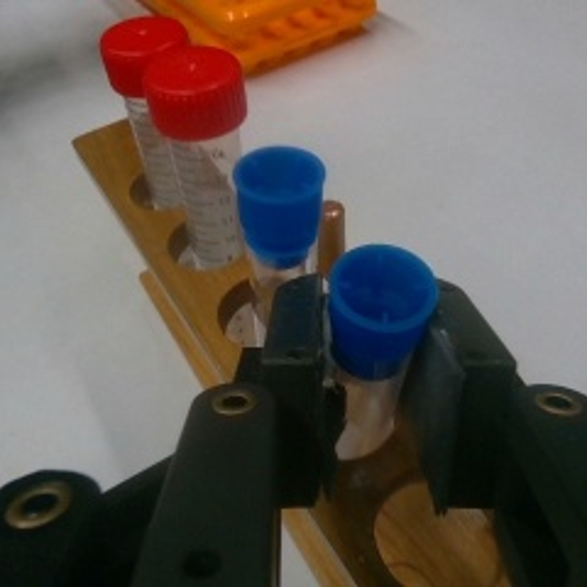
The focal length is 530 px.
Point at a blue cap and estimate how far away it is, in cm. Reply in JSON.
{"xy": [280, 174], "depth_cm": 8.1}
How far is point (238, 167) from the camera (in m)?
0.079
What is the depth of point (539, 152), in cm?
28.8
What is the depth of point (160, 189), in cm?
14.6
